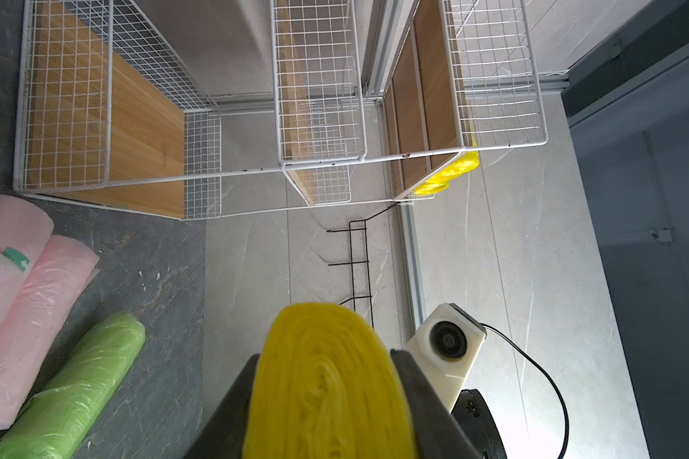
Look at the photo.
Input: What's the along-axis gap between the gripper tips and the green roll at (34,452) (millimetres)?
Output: 66 millimetres
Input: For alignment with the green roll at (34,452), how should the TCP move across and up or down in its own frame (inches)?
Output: left 9.0 inches and down 7.1 inches
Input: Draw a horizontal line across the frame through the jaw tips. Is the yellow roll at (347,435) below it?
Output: yes
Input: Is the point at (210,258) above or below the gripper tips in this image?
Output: above
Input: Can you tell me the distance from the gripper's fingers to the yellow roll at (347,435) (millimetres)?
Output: 30 millimetres
